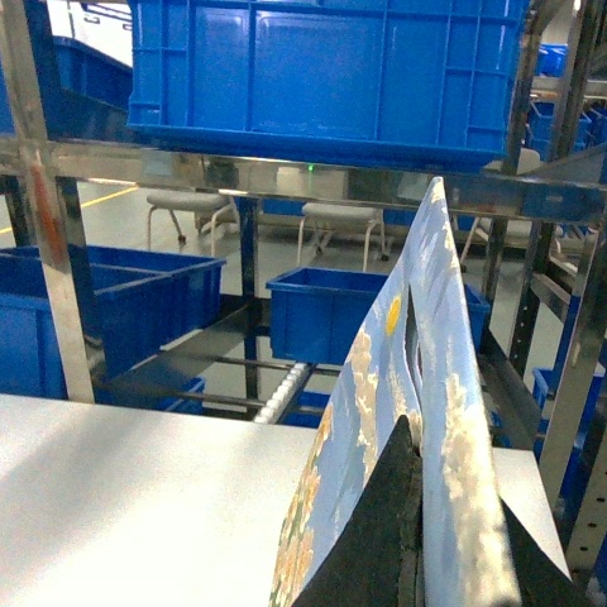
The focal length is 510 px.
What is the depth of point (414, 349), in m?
0.121
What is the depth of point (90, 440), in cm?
62.4
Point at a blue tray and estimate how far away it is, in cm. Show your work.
Position in the image: (373, 82)
Edge pixels: (134, 85), (514, 85)
Apparent span = 514 - 134 = 380 px
Actual span ≈ 39.7 cm
Depth = focal length * actual span / apparent span = 510 * 39.7 / 380 = 53.3 cm
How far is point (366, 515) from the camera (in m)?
0.071
